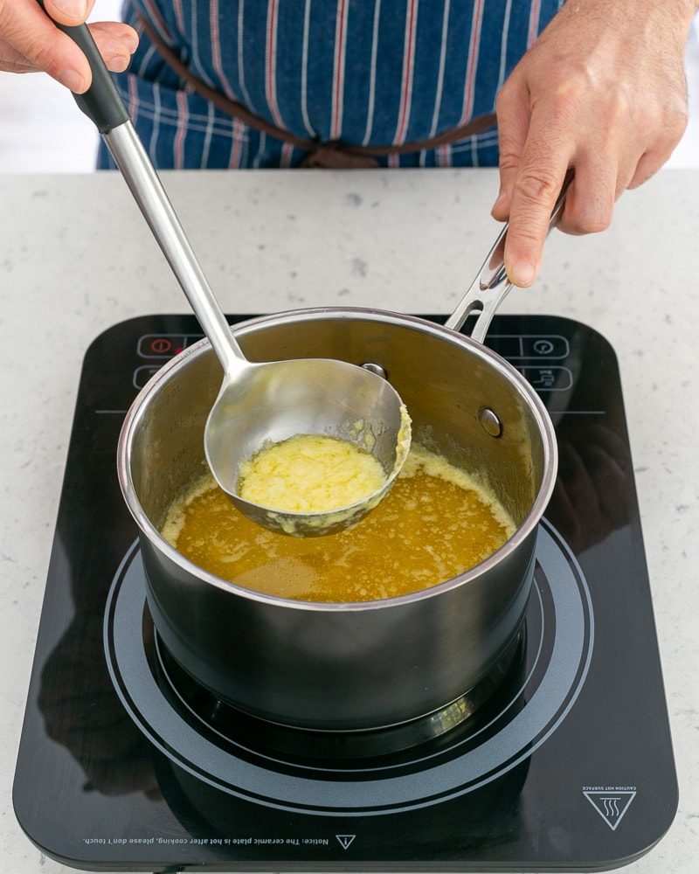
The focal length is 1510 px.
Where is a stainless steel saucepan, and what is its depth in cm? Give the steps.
Position in the image: (363, 634)
Edge pixels: (236, 704), (564, 192)
Span in pixels = √((564 − 236)² + (704 − 192)²) = 608 px
Physical span ≈ 24.2 cm
Depth = focal length × physical span / span in pixels = 1510 × 24.2 / 608 = 60.1 cm
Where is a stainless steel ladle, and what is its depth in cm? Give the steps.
Position in the image: (245, 381)
Edge pixels: (57, 24), (361, 517)
Span in pixels = √((361 − 57)² + (517 − 24)²) = 579 px
Physical span ≈ 26.1 cm
Depth = focal length × physical span / span in pixels = 1510 × 26.1 / 579 = 68.1 cm
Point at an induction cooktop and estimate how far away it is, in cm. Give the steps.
Position in the image: (355, 787)
Edge pixels: (30, 709), (654, 656)
Span in pixels = √((654 − 30)² + (709 − 656)²) = 626 px
Physical span ≈ 25.7 cm
Depth = focal length × physical span / span in pixels = 1510 × 25.7 / 626 = 62.0 cm
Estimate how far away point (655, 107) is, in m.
0.72
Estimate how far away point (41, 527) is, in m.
0.70
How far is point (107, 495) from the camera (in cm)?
70.9
